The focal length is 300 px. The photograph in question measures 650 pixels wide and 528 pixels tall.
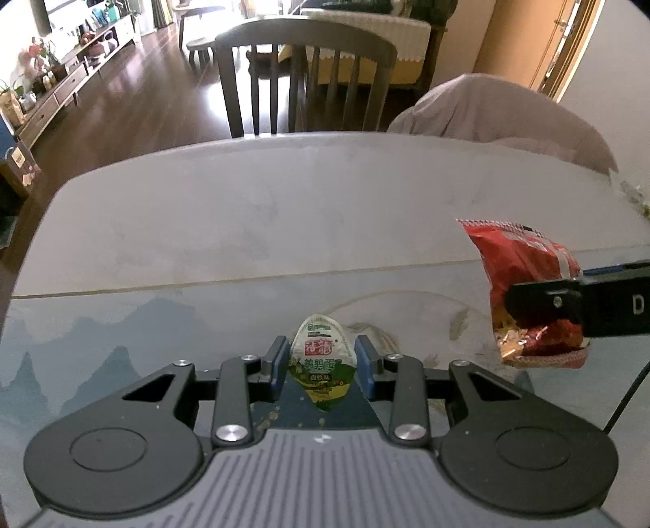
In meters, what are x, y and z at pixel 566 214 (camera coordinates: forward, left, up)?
(0.327, -0.353, 0.082)

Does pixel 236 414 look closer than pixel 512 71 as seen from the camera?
Yes

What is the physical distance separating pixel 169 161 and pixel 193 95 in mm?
1980

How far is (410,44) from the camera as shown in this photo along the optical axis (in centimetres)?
129.9

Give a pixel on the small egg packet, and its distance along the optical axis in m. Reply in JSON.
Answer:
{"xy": [323, 362], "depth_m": 0.132}

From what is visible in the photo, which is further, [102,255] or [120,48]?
[120,48]

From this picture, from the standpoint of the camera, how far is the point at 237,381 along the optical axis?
0.275 ft

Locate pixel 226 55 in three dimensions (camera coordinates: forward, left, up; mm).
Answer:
(608, 244, 551)

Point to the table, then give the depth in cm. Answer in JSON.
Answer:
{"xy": [284, 211], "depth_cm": 29.1}

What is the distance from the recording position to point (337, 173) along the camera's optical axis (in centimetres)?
32.0

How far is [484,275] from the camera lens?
270 mm

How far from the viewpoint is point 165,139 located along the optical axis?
150.9 centimetres

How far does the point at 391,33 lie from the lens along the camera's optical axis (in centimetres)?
123.5

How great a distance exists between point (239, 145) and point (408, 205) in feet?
0.684

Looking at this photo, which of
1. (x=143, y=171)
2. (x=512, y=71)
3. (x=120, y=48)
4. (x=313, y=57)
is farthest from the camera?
(x=120, y=48)

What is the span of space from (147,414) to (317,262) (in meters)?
0.214

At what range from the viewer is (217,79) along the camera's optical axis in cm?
190.4

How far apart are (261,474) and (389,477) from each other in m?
0.024

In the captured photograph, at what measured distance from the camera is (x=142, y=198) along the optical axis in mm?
293
